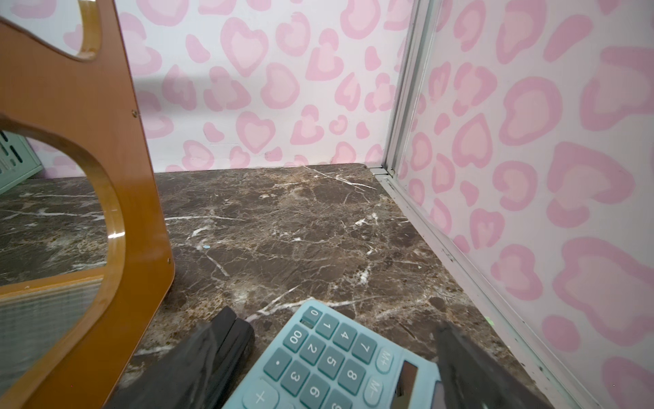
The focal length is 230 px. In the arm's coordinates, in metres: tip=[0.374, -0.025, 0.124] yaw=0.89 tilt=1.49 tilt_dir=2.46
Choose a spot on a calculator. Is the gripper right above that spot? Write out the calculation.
Calculator: at (329, 361)
Spot straight below the gripper: below the image
Offset right in the image ≈ 0.006 m
Offset up in the image ≈ 0.032 m
Image right, in the arm's axes = (cos(yaw), sin(yaw)) = (cos(0.89), sin(0.89)) = (0.629, 0.777)
Image up, in the arm's axes = (-sin(yaw), cos(yaw)) = (-0.777, 0.629)
Move = offset right × image right + offset up × image up = 0.006 × (0.629, 0.777) + 0.032 × (-0.777, 0.629) = (-0.021, 0.025) m
Target = tip + move = (0.374, -0.025) + (-0.021, 0.025) = (0.353, 0.000) m
Length of the move = √((-0.021)² + 0.025²) = 0.033 m
Lined up (within 0.02 m)? 0.033 ≥ 0.02, so no
